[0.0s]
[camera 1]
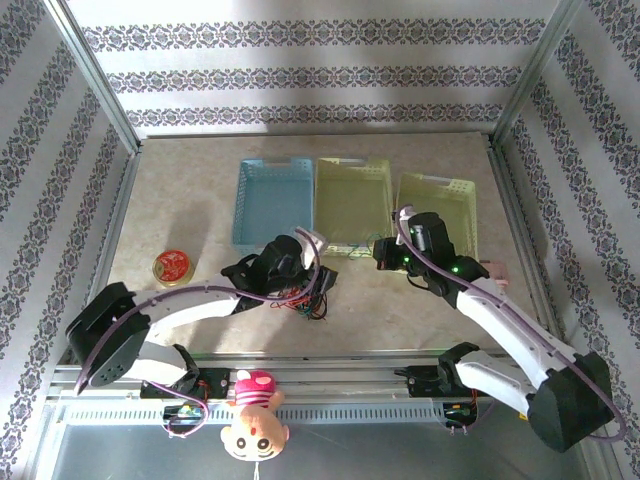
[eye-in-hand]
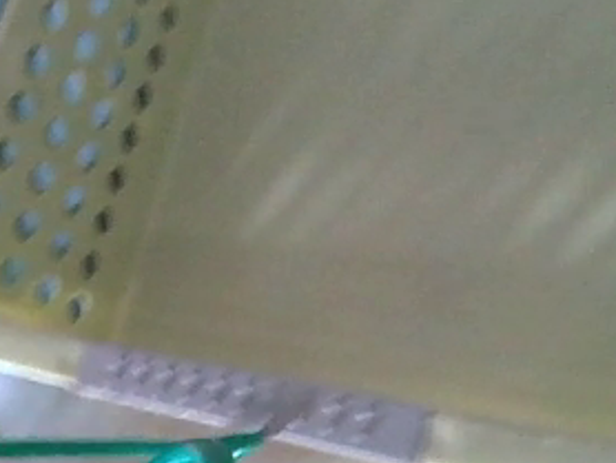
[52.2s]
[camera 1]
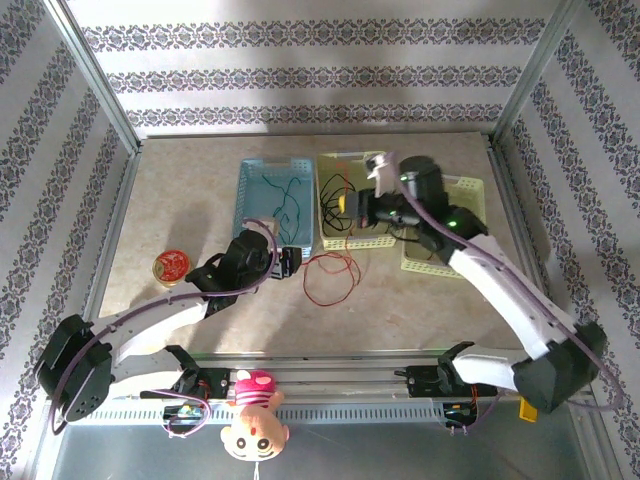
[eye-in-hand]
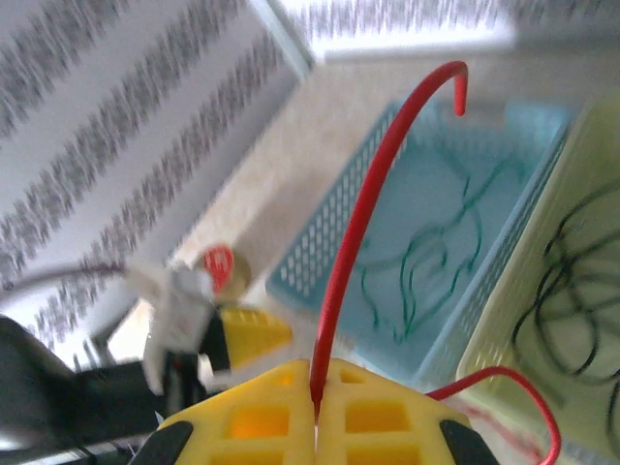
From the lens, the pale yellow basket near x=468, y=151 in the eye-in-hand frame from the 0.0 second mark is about 26.5 cm away.
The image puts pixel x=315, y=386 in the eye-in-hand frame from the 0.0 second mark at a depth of 16.5 cm.
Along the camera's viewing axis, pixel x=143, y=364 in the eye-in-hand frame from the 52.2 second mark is 23.9 cm out.
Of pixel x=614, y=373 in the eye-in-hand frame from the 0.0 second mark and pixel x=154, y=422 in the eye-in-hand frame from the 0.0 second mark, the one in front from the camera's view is pixel x=614, y=373 in the eye-in-hand frame from the 0.0 second mark.
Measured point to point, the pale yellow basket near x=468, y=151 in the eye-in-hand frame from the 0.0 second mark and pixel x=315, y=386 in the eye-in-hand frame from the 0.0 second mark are 12.1 cm apart.
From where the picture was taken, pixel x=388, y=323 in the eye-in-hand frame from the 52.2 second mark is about 42.0 cm away.
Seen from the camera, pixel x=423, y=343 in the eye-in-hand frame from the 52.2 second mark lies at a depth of 38.9 cm.
